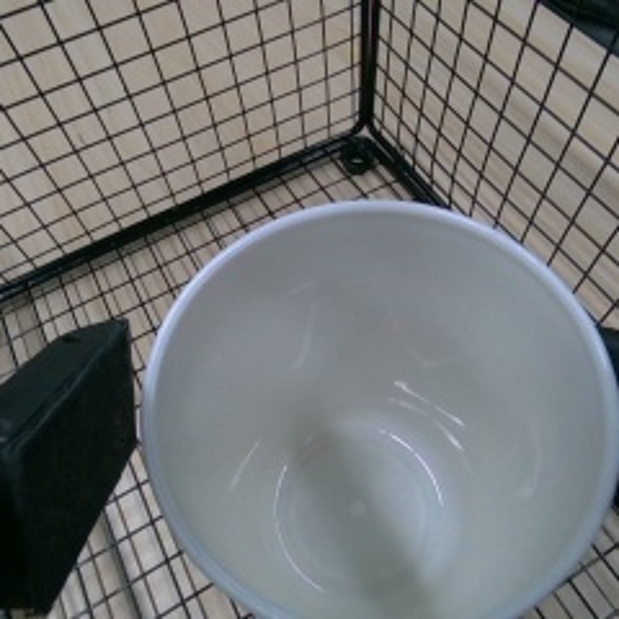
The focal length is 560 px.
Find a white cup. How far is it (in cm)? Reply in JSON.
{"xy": [383, 426], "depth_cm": 12.2}
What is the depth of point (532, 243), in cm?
22.4
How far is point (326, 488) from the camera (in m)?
0.122
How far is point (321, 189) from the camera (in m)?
0.245
